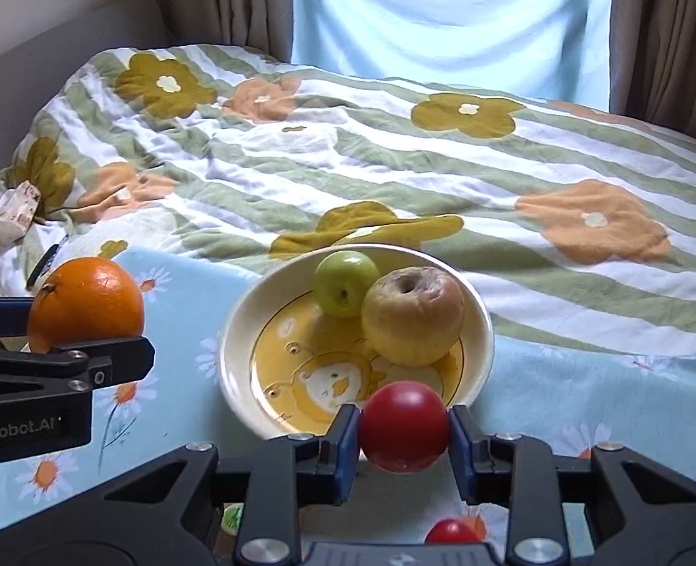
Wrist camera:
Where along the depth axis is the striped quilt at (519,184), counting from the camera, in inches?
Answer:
33.7in
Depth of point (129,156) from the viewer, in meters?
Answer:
1.082m
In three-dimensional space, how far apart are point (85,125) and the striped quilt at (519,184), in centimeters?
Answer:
111.2cm
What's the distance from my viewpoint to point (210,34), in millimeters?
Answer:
1520mm
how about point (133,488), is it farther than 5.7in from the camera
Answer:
No
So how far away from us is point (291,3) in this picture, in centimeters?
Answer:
148.6cm
